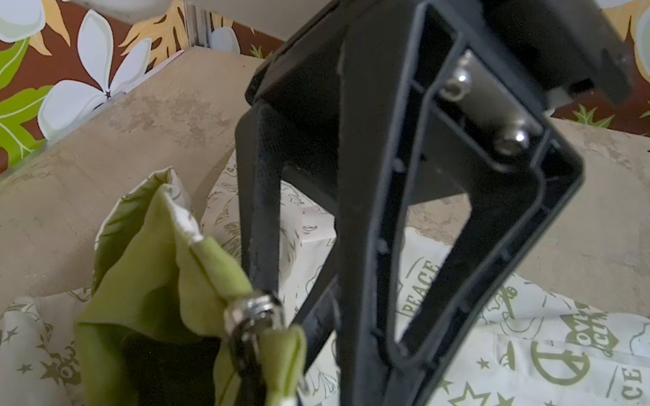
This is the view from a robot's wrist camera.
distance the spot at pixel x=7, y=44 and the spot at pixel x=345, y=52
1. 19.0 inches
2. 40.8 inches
1
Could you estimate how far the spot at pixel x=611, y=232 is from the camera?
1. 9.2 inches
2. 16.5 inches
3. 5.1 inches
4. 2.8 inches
2
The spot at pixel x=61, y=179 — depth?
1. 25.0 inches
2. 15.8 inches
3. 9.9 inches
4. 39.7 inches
2
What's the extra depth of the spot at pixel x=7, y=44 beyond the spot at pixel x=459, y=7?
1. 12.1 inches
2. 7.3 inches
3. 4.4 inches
1
